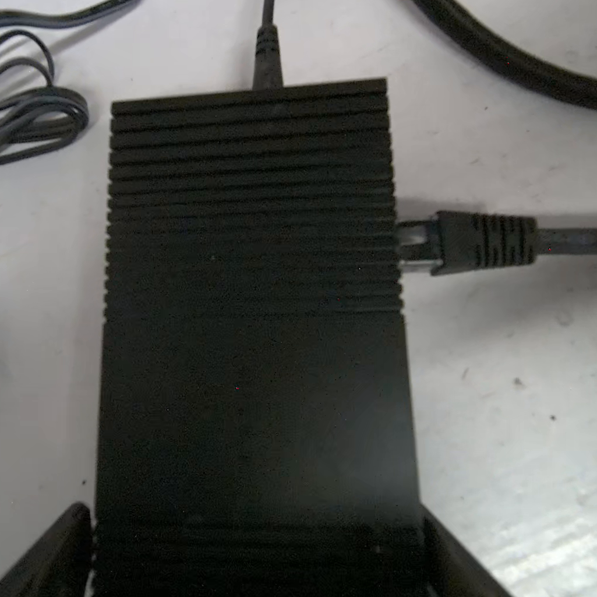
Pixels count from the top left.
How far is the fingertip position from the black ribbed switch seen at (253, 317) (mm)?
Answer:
49 millimetres from the fingertips.
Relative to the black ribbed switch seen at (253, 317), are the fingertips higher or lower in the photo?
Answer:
In the photo, the fingertips appear lower than the black ribbed switch seen at (253, 317).
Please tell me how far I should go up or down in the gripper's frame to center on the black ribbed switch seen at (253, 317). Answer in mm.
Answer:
It's 48 millimetres up in the gripper's frame.
